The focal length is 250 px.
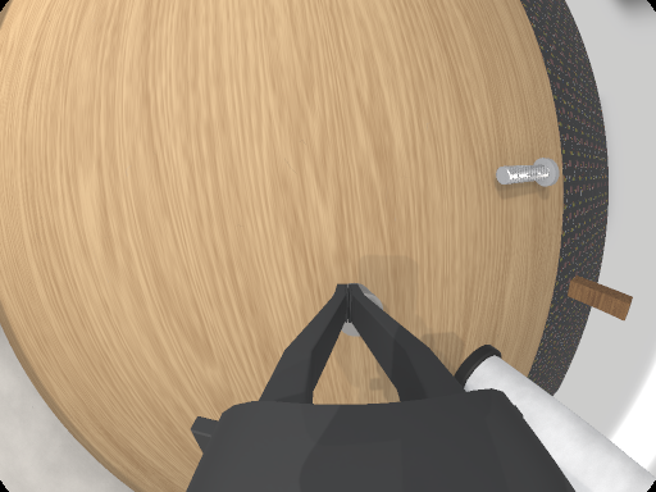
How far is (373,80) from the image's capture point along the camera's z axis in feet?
0.58

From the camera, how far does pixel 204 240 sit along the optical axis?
0.17m

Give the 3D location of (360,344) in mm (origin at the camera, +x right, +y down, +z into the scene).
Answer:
(31, 94, 227)

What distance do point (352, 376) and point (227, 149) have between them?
238 millimetres

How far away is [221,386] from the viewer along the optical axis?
19.9 cm

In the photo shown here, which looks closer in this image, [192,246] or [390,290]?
[192,246]

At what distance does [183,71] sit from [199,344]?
0.732ft

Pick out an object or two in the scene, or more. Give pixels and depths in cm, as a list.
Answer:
- bolt [529,173]: 21.1 cm

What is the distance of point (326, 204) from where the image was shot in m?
0.19

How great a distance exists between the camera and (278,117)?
6.50 inches

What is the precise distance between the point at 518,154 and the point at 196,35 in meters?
0.36

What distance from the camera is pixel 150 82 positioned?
130 millimetres

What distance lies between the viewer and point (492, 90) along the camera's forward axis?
20.8 cm

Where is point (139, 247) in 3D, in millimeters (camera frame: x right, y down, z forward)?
(-147, 1, 156)

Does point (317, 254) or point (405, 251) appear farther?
point (405, 251)

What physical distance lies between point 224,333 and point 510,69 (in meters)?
0.45

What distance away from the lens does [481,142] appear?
0.711 feet
